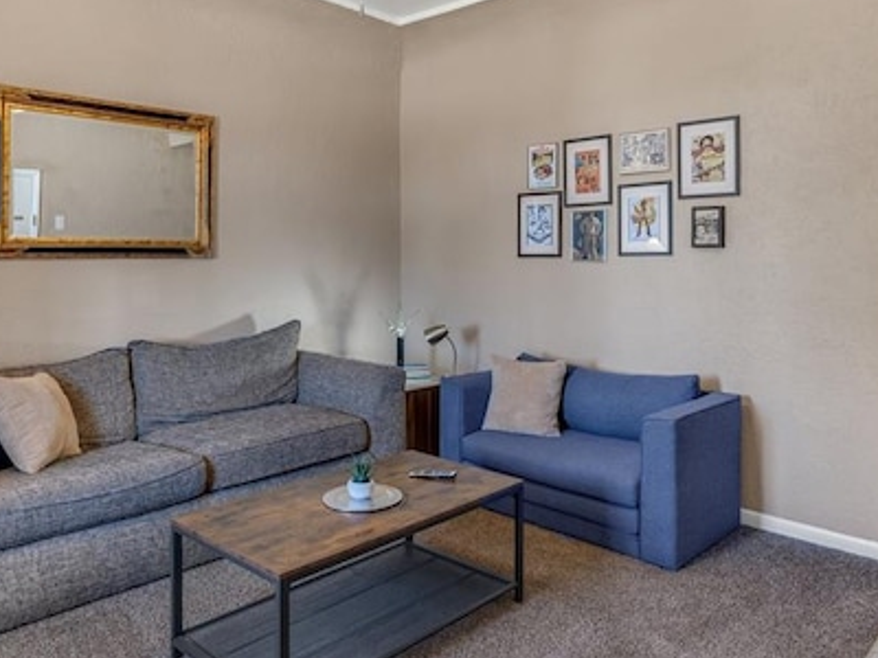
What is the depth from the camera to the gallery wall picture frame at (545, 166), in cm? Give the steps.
Edge pixels: (544, 143), (544, 190)
Actual span across the view ~ 27.6 cm
Span in the image = 190 - 143 = 47 px
Focal length ~ 720 px
Distance from the camera = focal length * actual span / span in the image = 720 * 27.6 / 47 = 422.8 cm
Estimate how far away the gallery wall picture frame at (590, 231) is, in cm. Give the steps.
Edge pixels: (588, 208), (588, 261)
Actual span across the view ~ 29.8 cm
Span in the image = 261 - 208 = 53 px
Distance from the camera = focal length * actual span / span in the image = 720 * 29.8 / 53 = 404.8 cm
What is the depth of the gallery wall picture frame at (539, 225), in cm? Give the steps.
Edge pixels: (539, 193), (539, 257)
Actual span across the view ~ 38.4 cm
Span in the image = 257 - 193 = 64 px
Distance from the camera = focal length * actual span / span in the image = 720 * 38.4 / 64 = 432.0 cm
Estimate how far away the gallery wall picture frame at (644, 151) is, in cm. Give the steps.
Edge pixels: (617, 151), (671, 151)
Actual span across the view ~ 28.6 cm
Span in the image = 671 - 617 = 54 px
Distance from the camera = focal length * actual span / span in the image = 720 * 28.6 / 54 = 381.3 cm
